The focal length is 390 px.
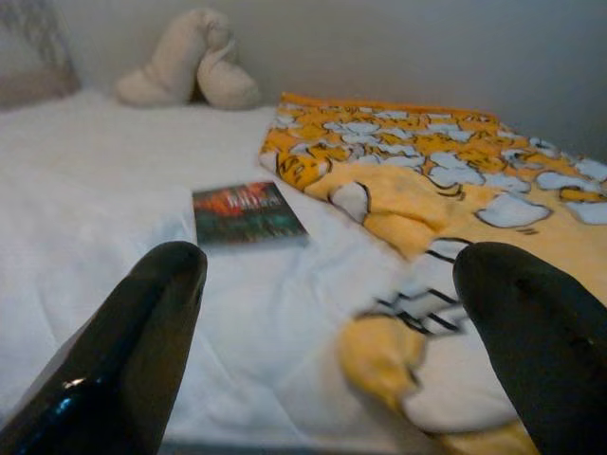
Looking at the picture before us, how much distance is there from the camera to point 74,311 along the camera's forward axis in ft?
1.201

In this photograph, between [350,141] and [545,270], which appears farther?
[350,141]

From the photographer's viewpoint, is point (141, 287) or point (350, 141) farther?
point (350, 141)

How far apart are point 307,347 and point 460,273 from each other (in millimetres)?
277

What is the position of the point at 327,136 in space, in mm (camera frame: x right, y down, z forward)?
(65, -226, 970)

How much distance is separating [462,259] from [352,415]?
0.273 metres

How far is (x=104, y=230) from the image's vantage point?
49.0 centimetres

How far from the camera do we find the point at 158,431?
0.071 meters

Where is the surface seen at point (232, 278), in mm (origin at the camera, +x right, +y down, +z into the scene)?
(-77, 59, 425)

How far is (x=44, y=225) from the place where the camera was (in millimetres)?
497

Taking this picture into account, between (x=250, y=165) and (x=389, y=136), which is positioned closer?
(x=250, y=165)

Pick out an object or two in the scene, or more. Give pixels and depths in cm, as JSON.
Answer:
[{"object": "blanket", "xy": [427, 217], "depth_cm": 48.8}, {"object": "book", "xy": [247, 213], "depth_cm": 55.1}]

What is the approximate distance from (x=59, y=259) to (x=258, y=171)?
38.8 cm

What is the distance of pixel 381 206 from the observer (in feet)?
1.704

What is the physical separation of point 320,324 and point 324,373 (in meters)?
0.049

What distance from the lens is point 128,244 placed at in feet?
1.513

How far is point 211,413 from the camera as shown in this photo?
32.0 centimetres

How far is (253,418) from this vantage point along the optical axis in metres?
0.322
